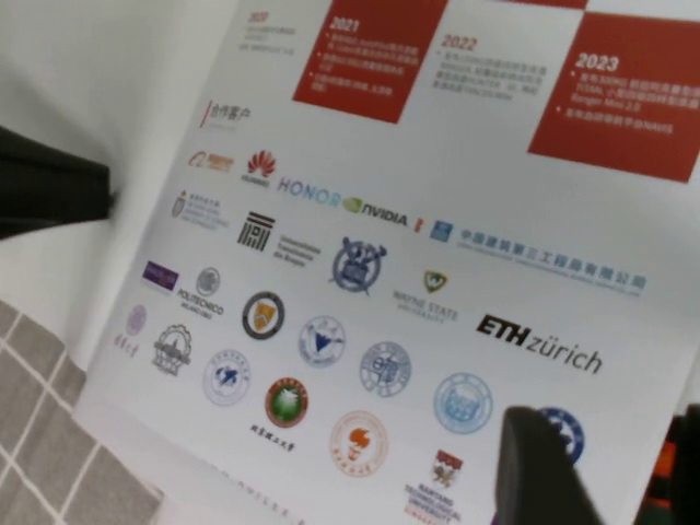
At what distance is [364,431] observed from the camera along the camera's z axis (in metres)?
0.20

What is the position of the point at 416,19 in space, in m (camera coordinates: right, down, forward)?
(0.023, -0.086, 0.222)

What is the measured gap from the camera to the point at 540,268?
0.18 m

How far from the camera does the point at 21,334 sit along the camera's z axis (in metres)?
0.33

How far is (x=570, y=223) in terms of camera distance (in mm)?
181

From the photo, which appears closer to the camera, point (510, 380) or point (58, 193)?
point (510, 380)

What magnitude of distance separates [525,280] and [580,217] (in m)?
0.02

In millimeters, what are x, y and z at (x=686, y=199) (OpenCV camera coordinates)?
(85, -20, 169)

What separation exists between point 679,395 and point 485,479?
0.172ft

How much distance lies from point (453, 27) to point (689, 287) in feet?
0.36

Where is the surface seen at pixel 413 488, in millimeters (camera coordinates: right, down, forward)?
(19, 59, 186)

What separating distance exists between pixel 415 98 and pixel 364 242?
1.93 inches

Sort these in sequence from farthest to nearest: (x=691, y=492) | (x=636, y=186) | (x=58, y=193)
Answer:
(x=58, y=193), (x=636, y=186), (x=691, y=492)

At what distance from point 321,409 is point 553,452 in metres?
0.12

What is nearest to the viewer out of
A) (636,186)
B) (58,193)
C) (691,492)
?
(691,492)

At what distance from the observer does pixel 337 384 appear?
0.673 feet

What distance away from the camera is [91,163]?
28.1cm

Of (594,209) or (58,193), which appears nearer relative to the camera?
(594,209)

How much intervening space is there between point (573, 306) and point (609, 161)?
0.04 meters

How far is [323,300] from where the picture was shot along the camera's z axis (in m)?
0.21

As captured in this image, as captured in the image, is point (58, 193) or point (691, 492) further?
point (58, 193)

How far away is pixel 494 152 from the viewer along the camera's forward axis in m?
0.20

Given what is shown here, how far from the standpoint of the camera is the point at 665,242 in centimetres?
16.9
